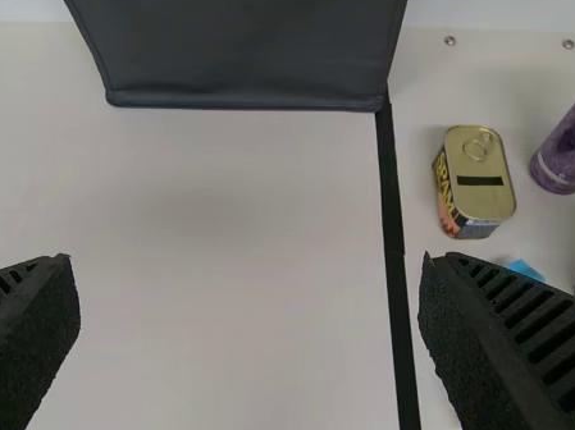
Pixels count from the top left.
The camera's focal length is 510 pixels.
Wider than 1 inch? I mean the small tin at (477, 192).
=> yes
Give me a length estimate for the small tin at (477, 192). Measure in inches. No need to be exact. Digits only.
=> 4
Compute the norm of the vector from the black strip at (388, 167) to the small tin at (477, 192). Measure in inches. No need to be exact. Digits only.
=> 4
